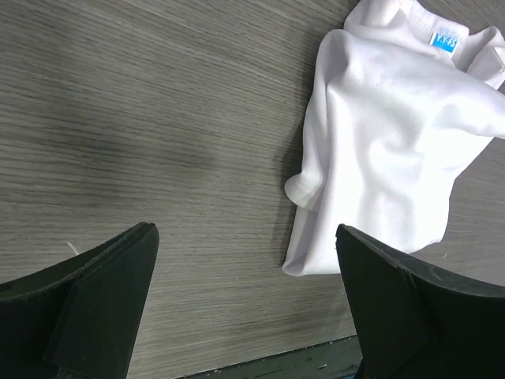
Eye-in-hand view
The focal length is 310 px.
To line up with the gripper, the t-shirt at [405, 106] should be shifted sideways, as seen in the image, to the left.
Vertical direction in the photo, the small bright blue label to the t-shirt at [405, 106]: down.
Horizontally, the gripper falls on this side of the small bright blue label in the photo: left
